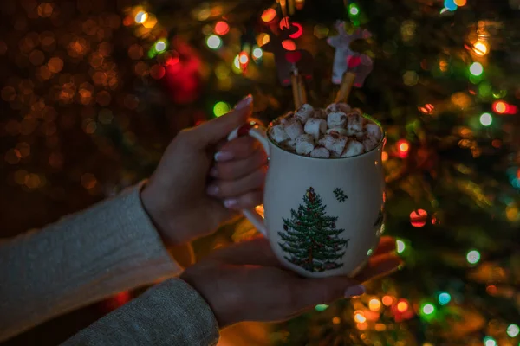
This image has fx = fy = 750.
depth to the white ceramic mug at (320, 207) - 511 mm
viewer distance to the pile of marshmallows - 515 mm
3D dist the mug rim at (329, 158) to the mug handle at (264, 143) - 73 mm
